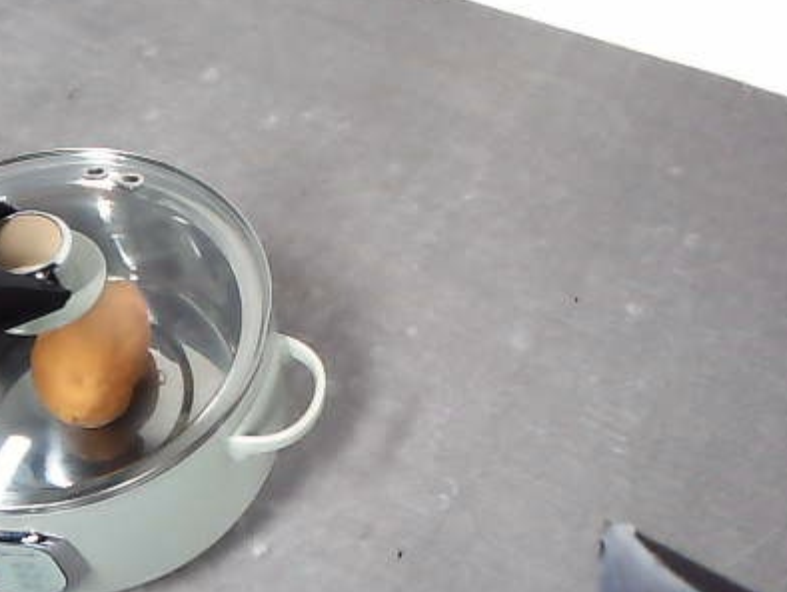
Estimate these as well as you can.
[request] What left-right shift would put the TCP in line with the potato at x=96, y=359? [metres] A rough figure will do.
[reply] left by 0.11 m
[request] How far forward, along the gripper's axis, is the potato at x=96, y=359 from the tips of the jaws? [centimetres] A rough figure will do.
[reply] 37 cm
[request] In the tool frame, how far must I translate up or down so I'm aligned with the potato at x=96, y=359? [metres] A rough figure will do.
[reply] down by 0.11 m
